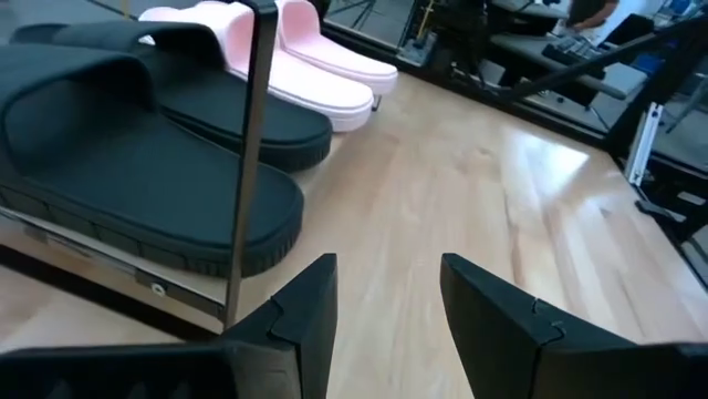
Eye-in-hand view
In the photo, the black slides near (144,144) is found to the left of the gripper.
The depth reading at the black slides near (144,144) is 20.2cm.
